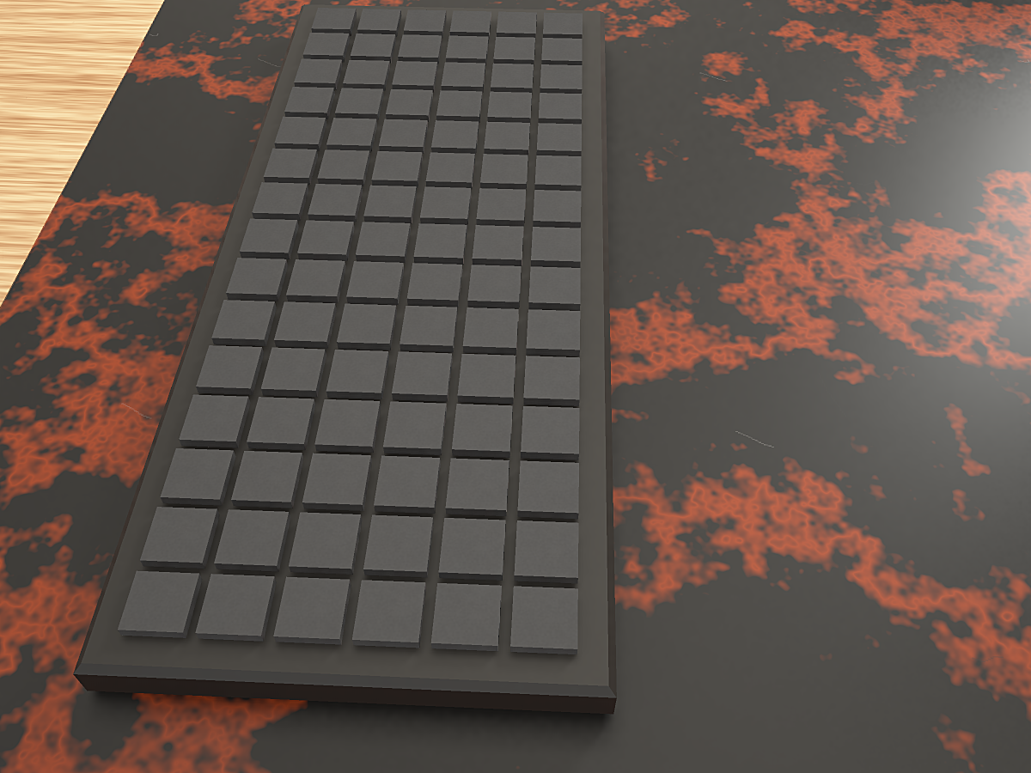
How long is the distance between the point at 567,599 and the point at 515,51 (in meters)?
0.24

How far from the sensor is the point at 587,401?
0.29 metres

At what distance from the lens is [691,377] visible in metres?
0.31

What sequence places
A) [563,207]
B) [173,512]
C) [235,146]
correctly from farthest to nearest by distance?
[235,146], [563,207], [173,512]

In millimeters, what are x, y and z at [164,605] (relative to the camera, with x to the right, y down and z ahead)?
(-86, 54, 245)

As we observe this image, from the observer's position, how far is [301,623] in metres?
0.24

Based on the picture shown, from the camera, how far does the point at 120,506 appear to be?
28.3 centimetres

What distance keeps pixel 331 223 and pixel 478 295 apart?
60mm

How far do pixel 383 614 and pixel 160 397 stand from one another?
4.49 inches

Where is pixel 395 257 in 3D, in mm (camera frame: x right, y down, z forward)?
(-39, -42, 324)

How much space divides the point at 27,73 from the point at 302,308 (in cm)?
158.5

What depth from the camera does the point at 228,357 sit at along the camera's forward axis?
0.30 m

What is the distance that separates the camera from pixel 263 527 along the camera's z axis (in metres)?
0.26

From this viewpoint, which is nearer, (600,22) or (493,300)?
(493,300)

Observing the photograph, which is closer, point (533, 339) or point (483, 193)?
point (533, 339)

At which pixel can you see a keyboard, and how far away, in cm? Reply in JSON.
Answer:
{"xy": [393, 388], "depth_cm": 28.8}

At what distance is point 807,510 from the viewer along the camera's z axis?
282 mm

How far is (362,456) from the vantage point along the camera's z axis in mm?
273
